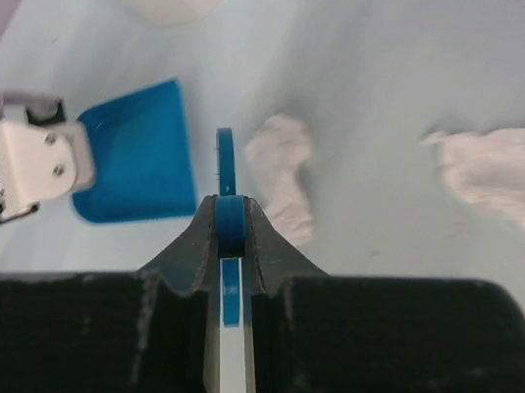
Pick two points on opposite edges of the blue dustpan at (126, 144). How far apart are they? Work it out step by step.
Real span ≈ 12.1 cm
Endpoints: (120, 98), (137, 220)
Apparent span = sqrt((137 - 120)^2 + (220 - 98)^2) = 123 px
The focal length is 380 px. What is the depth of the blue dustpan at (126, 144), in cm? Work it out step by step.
Depth = focal length * real span / apparent span = 380 * 12.1 / 123 = 37.4 cm
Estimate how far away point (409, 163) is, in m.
0.322
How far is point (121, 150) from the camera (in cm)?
37.2
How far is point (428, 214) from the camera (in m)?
0.308
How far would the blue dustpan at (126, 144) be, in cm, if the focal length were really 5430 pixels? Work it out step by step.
Depth = focal length * real span / apparent span = 5430 * 12.1 / 123 = 534.2 cm
